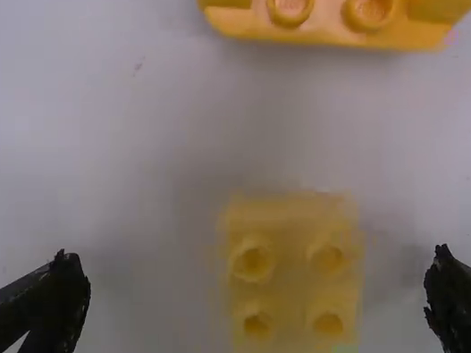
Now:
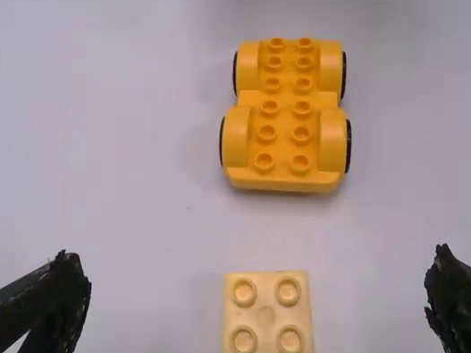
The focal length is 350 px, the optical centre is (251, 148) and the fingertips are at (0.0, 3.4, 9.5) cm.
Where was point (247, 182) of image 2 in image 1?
[251, 38]
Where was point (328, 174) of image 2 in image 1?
[426, 29]
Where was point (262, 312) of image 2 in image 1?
[286, 283]
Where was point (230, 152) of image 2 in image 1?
out of view
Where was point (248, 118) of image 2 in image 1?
out of view
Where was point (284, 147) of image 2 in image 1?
out of view
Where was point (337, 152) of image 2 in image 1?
out of view
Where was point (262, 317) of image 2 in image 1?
[285, 289]
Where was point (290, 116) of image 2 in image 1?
out of view
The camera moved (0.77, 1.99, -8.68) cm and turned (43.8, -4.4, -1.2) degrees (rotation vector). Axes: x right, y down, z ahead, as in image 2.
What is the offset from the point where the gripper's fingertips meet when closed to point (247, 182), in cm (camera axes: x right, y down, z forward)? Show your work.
In image 1: (251, 38)
Lens distortion: small
With the camera's turn undone = (251, 38) rotated by (-43.8, 4.4, 1.2) degrees = (280, 322)
Disparity in y = 322 - 182 = 140 px
Pixels from centre = 322 - 148 = 174 px
Depth = (focal length · move down - pixels from centre · move ahead) / disparity = (350 · 1.99 - 174 · (-8.68)) / 140 = (696.5 - (-1510.32)) / 140 = 2206.82 / 140 = 15.8 cm
Right of the camera = (x - centre x) · depth / focal length = (247 - 251) · 15.8 / 350 = -0.2 cm
Down from the camera = (y - centre y) · depth / focal length = (182 - 148) · 15.8 / 350 = 1.5 cm
From the fingertips = (right, down, depth) - fingertips = (-0.2, 1.5, 15.8) - (0.0, 3.4, 9.5) = (-0.2, -1.9, 6.3) cm
Between the fingers? no
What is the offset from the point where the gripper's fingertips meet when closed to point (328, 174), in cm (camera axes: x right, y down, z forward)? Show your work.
In image 1: (426, 29)
Lens distortion: small
With the camera's turn undone = (426, 29) rotated by (-43.8, 4.4, 1.2) degrees = (471, 317)
Disparity in x = 471 - 328 = 143 px
Pixels from centre = 471 - 251 = 220 px
Depth = (focal length · move right - pixels from centre · move ahead) / disparity = (350 · 0.77 - 220 · (-8.68)) / 143 = (269.5 - (-1909.6)) / 143 = 2179.1 / 143 = 15.2 cm
Right of the camera = (x - centre x) · depth / focal length = (328 - 251) · 15.2 / 350 = 3.3 cm
Down from the camera = (y - centre y) · depth / focal length = (174 - 148) · 15.2 / 350 = 1.1 cm
From the fingertips = (right, down, depth) - fingertips = (3.3, 1.1, 15.2) - (0.0, 3.4, 9.5) = (3.3, -2.3, 5.7) cm
Between the fingers? no
